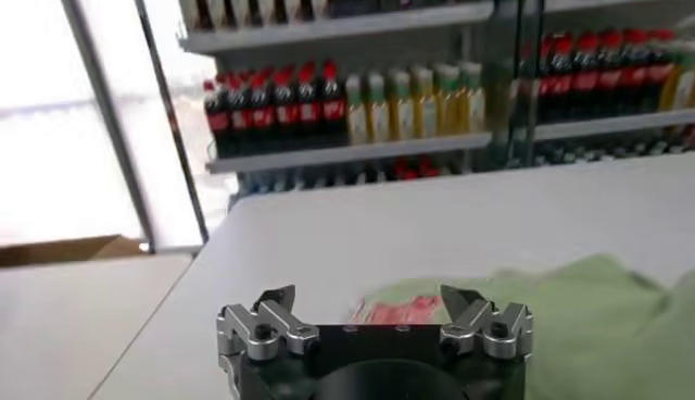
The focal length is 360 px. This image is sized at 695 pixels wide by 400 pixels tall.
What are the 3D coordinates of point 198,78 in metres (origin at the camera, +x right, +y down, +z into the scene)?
(-0.666, -0.565, 1.589)

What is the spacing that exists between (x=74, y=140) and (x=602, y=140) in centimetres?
238.1

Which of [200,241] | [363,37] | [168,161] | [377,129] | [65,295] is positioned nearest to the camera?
[65,295]

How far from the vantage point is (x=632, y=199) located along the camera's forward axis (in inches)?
18.47

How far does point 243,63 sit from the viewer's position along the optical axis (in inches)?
53.07

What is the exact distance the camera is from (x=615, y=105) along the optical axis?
1104 mm

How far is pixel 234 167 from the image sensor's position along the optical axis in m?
1.133

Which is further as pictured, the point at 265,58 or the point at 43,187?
the point at 43,187

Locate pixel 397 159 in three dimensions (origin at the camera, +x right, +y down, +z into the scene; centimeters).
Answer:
(18.4, -17.0, 130.9)

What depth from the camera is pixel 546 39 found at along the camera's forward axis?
1.117 m

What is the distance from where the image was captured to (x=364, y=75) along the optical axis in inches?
45.00

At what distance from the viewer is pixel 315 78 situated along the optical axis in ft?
3.565

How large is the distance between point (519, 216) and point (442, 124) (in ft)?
2.331

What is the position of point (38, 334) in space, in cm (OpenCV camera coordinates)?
(-30.0, 12.4, 34.5)

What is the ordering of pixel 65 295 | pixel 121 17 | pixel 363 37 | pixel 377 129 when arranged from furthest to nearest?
pixel 121 17
pixel 363 37
pixel 377 129
pixel 65 295

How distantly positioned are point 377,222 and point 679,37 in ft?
4.411

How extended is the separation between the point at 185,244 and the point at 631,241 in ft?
6.793

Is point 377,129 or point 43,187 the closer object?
point 377,129

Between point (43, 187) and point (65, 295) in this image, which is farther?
point (43, 187)

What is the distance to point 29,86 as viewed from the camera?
1.675m

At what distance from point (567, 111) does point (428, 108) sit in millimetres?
443

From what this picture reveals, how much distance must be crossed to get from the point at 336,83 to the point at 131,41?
1.122 meters

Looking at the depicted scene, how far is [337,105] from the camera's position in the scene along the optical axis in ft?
3.558
